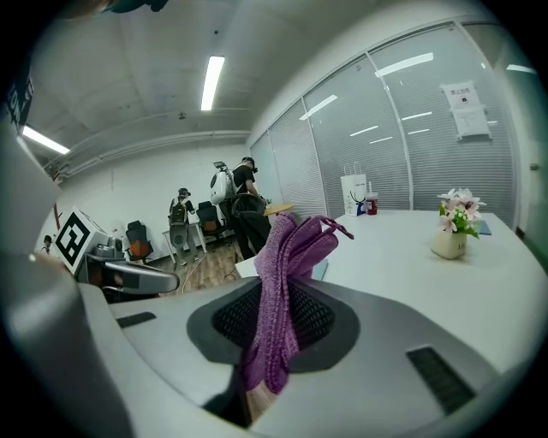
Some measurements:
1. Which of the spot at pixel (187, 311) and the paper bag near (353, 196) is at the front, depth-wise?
the spot at pixel (187, 311)
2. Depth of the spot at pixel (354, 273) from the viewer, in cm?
32.0 centimeters
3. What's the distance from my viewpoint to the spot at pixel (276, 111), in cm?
223.9 centimeters
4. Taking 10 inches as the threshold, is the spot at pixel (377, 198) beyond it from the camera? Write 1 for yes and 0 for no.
1
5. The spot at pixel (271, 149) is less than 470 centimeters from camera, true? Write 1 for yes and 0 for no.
1
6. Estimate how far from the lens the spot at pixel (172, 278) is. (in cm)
14.4 centimeters
